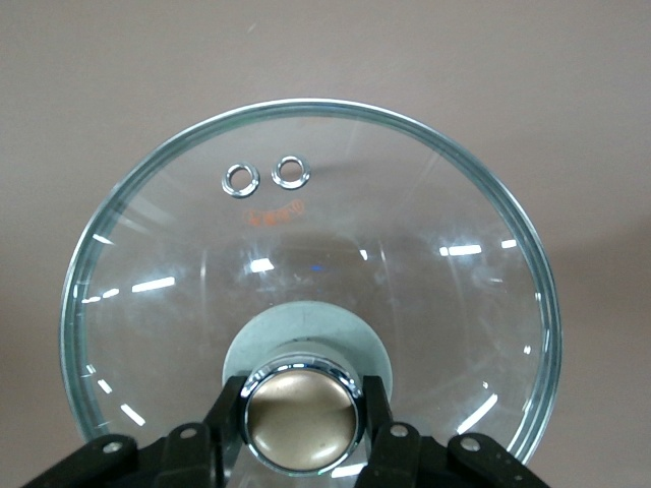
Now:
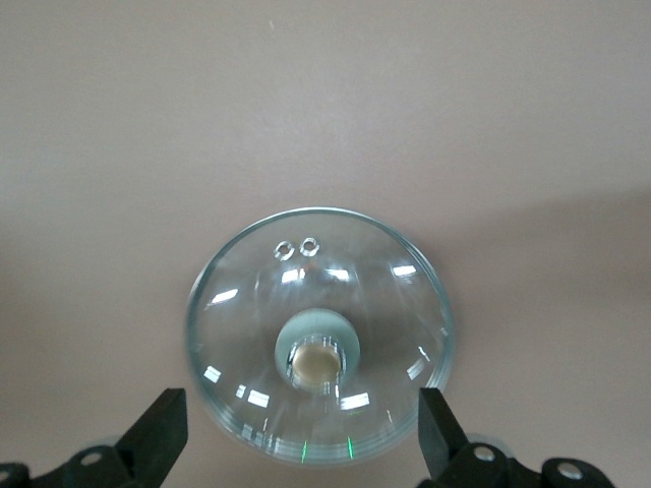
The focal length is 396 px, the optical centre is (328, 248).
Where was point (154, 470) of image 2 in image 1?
on the gripper
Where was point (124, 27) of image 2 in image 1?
[85, 20]
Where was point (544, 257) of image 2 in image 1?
hidden
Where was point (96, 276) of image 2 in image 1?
[56, 291]
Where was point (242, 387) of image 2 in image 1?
hidden
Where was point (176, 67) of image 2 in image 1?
[143, 67]
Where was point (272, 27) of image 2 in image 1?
[249, 25]
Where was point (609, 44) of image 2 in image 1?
[621, 54]
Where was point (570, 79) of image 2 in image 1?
[576, 92]
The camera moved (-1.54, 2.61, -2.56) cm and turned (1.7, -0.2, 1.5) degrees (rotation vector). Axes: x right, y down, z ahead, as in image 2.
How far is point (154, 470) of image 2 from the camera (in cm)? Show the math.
In image 1: it moves with the camera, so can't triangulate
Depth by eye: about 12.2 cm
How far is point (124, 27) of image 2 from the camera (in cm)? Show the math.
In image 1: (85, 20)
Lens distortion: small
Without the rotation = (85, 20) rotated by (-1.7, 0.2, -1.5) degrees = (85, 42)
Disparity in x = 85 - 124 = -39 px
Pixels from centre = 85 - 328 = -243 px
Depth = (focal length * move right - pixels from centre * move ahead) / disparity = (396 * (-1.54) - (-243) * (-2.56)) / (-39) = (-609.84 - 622.08) / (-39) = -1231.92 / (-39) = 31.6 cm
